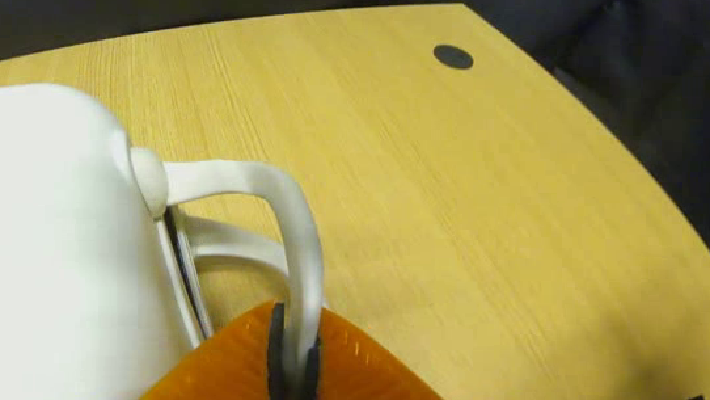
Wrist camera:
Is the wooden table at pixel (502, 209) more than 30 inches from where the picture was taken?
no

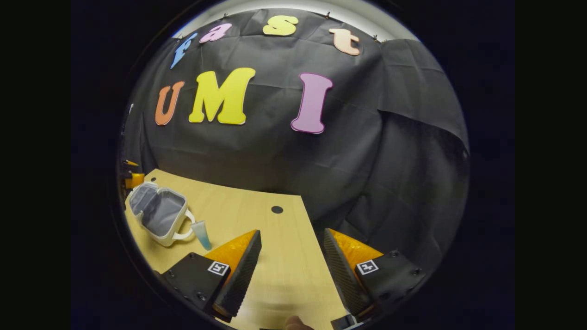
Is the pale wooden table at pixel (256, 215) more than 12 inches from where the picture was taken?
yes

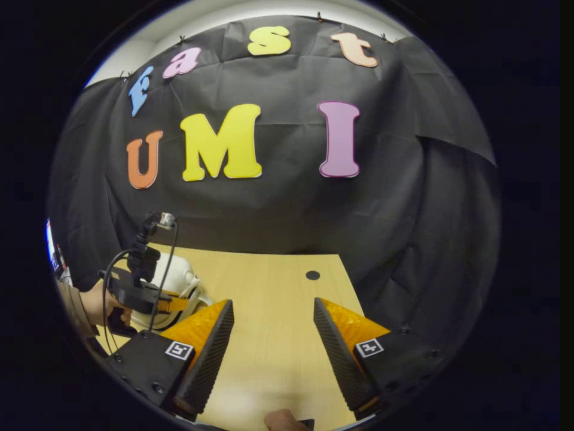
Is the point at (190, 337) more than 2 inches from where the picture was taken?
yes

